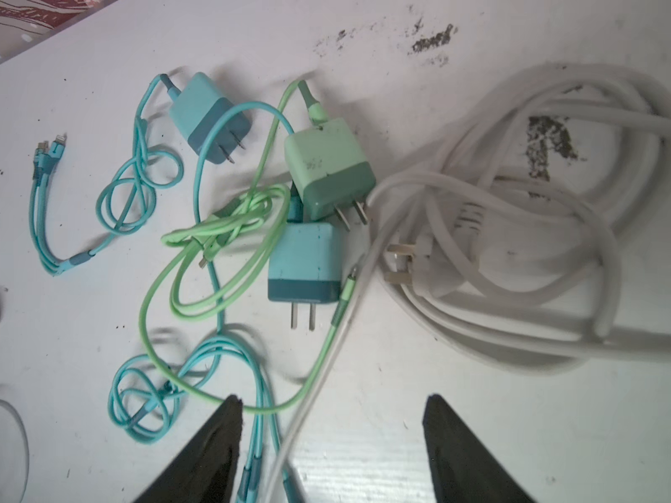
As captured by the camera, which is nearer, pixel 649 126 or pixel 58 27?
pixel 649 126

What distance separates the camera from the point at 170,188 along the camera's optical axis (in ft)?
0.78

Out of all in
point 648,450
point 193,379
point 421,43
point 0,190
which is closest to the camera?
point 648,450

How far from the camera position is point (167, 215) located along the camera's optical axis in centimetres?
23.7

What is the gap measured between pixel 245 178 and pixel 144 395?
180mm

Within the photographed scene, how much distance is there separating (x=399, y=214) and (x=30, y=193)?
390 millimetres

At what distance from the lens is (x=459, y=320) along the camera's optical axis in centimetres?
16.1

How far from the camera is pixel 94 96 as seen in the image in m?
0.28

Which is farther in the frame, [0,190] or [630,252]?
[0,190]

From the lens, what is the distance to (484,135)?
0.527 feet

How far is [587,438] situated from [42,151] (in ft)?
1.60

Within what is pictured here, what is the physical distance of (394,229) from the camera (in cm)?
17.6

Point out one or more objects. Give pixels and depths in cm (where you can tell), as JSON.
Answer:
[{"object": "three-prong plug", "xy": [438, 275]}, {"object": "blue two-prong charger plug", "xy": [303, 261], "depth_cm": 16.6}, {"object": "coiled white cord", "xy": [543, 243]}, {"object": "green charger", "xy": [329, 162], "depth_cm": 16.0}]

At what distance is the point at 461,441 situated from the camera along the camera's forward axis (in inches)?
2.87

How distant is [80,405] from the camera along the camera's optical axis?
0.833 ft

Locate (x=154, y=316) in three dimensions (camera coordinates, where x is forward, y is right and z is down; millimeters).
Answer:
(233, -149, 50)

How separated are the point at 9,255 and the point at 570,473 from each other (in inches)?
19.94

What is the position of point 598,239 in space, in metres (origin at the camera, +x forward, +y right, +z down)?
(0.143, 0.133, -0.006)
